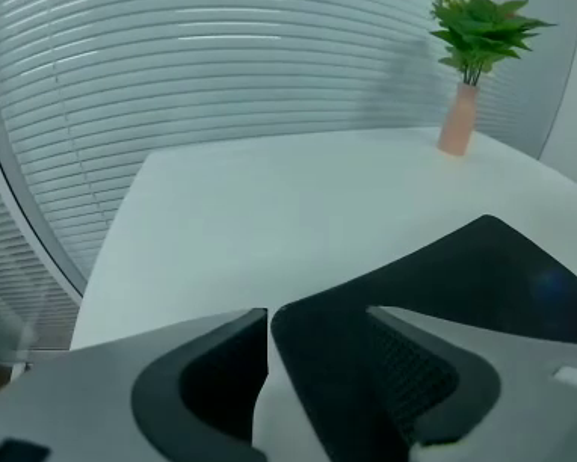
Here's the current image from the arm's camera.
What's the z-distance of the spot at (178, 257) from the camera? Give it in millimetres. 203
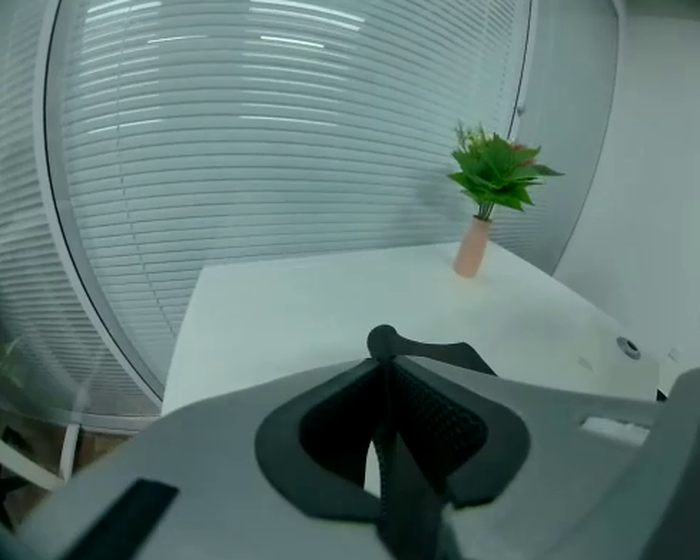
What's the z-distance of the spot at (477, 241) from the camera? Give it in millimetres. 399
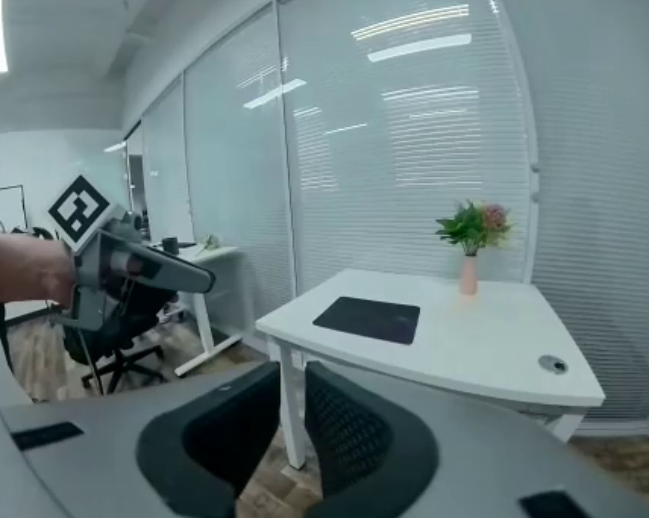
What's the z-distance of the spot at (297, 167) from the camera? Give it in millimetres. 1219
